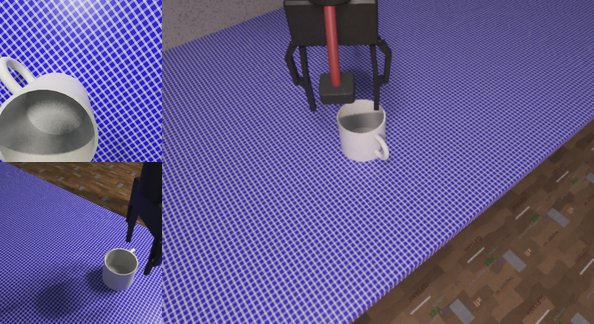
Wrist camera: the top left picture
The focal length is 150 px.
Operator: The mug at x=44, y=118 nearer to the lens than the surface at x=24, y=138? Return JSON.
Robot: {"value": false}
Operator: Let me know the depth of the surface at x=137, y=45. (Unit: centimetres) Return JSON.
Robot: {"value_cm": 19.3}
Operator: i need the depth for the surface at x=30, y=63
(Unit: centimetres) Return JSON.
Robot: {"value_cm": 19.1}
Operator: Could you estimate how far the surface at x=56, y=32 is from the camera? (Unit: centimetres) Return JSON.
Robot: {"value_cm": 18.5}
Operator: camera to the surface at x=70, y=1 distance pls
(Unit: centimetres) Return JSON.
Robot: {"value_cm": 17.9}
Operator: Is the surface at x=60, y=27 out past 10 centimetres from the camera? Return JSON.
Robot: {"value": true}
